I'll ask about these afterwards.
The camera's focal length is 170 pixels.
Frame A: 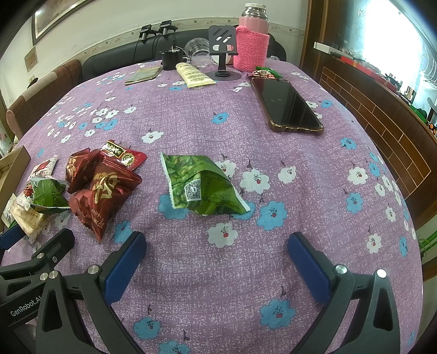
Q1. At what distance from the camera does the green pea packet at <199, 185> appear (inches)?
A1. 3.9

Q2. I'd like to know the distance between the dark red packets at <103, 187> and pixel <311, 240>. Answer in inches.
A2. 6.2

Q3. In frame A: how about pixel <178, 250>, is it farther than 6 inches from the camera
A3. no

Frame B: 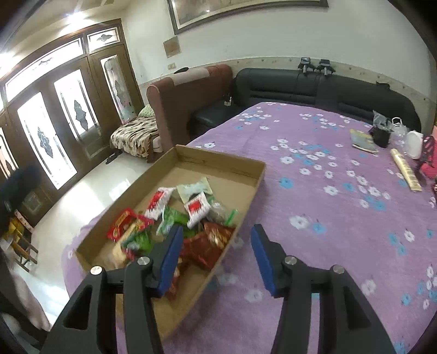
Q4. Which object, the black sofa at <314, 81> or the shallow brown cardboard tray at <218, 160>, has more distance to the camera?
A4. black sofa

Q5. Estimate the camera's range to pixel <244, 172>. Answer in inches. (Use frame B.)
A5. 11.9

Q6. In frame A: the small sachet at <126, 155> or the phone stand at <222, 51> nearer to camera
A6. small sachet

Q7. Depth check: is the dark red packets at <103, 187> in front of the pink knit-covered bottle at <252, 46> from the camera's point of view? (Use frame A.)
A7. yes

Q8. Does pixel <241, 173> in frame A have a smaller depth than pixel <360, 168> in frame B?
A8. yes

